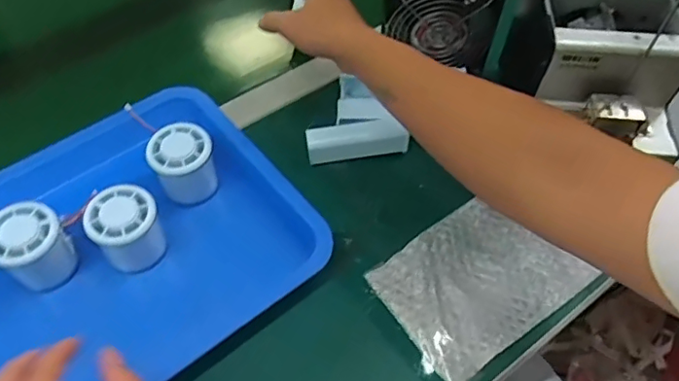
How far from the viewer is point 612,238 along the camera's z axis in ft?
1.228

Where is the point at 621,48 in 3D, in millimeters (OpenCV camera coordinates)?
(235, -119, 468)

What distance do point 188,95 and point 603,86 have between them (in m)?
0.398

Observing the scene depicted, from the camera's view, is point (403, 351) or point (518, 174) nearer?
point (518, 174)

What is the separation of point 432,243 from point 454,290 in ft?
0.152

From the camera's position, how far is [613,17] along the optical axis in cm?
50.9

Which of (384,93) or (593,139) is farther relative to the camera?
(384,93)

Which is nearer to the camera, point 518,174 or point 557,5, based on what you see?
point 518,174

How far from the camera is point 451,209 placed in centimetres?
54.1

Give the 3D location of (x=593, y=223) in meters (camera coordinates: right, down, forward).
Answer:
(0.173, 0.022, 0.381)

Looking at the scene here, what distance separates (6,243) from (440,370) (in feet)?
1.189

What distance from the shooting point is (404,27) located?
61.0 cm

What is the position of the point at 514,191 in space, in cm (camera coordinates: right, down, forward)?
(13.1, 0.1, 42.1)

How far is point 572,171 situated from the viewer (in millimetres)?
387

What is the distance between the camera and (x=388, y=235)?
53.1 centimetres

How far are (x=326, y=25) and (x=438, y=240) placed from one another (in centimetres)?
22.3

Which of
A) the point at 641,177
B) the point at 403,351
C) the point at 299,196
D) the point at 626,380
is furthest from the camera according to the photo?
the point at 626,380

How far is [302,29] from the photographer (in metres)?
0.529

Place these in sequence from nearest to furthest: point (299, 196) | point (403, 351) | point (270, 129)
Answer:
point (403, 351) < point (299, 196) < point (270, 129)

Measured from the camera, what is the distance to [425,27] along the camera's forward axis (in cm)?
59.4

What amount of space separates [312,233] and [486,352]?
17.7cm

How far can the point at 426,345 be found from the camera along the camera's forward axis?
0.466 m
